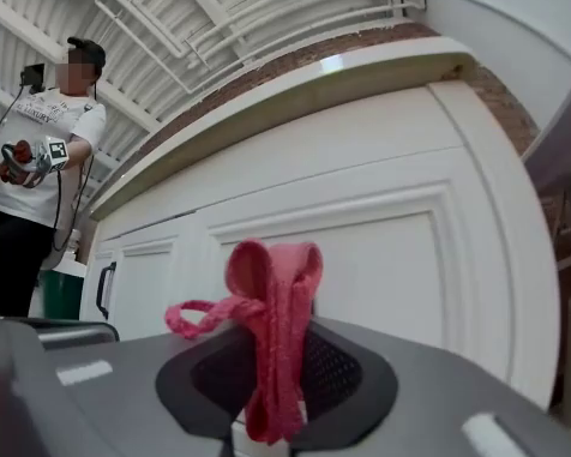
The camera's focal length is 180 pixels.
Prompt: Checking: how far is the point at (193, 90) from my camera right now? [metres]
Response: roughly 1.646 m

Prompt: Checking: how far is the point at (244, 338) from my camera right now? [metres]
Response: roughly 0.078 m

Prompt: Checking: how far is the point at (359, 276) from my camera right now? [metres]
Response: roughly 0.124 m

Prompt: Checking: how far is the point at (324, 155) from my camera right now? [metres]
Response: roughly 0.166 m

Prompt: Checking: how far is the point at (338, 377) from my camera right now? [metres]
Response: roughly 0.064 m

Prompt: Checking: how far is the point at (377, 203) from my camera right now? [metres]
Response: roughly 0.130 m

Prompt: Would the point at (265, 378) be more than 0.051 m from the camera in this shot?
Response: yes

